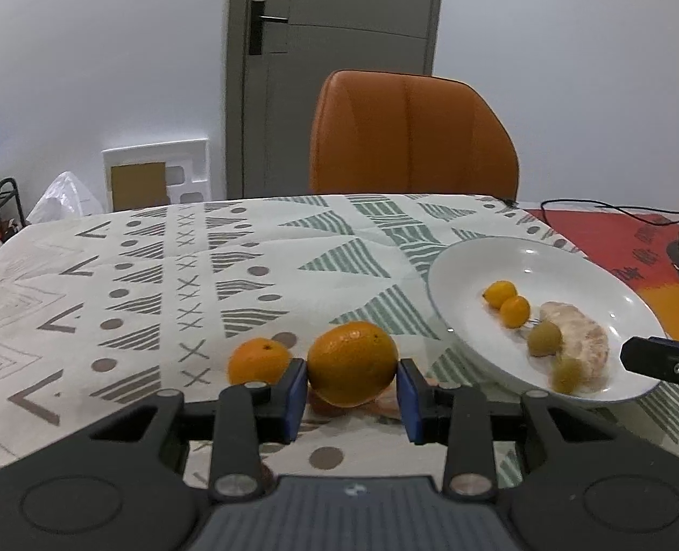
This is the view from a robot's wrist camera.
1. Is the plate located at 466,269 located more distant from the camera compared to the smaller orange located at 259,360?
Yep.
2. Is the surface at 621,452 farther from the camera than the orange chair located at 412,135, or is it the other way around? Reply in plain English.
The orange chair located at 412,135, it's more distant.
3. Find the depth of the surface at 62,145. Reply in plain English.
The surface at 62,145 sits about 52.2 inches away.
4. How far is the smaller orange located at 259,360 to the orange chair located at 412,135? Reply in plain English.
It comes to 27.2 inches.
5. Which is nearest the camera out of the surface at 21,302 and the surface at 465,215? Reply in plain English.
Looks like the surface at 21,302.
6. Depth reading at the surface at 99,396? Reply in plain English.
8.2 inches or so.
